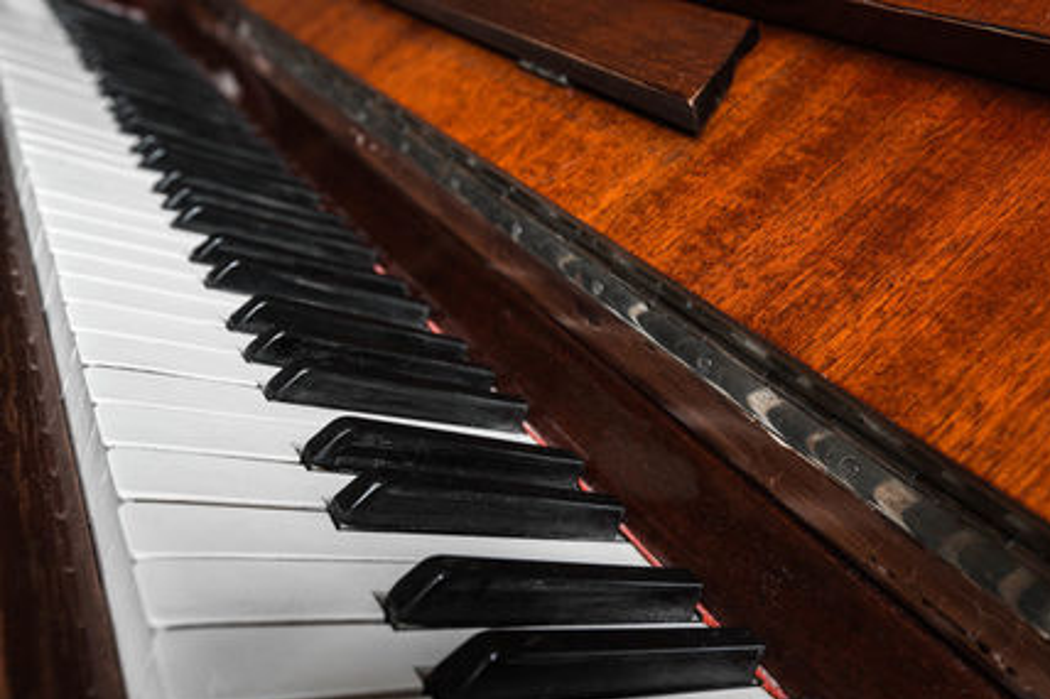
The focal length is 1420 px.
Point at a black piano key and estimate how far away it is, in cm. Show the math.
Pixel: (590, 665)
Edge pixels: (428, 678), (761, 653)
Apparent size = √((761 - 428)² + (678 - 653)²) = 334 px
True size ≈ 9.2 cm
Distance = focal length · true size / apparent size = 1420 · 9.2 / 334 = 39.1 cm
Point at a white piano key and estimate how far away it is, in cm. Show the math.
Pixel: (302, 663)
Edge pixels: (160, 673), (700, 629)
Apparent size = √((700 - 160)² + (673 - 629)²) = 542 px
True size ≈ 13.9 cm
Distance = focal length · true size / apparent size = 1420 · 13.9 / 542 = 36.4 cm
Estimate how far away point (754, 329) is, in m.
0.42
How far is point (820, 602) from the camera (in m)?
0.43
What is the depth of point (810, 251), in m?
0.44
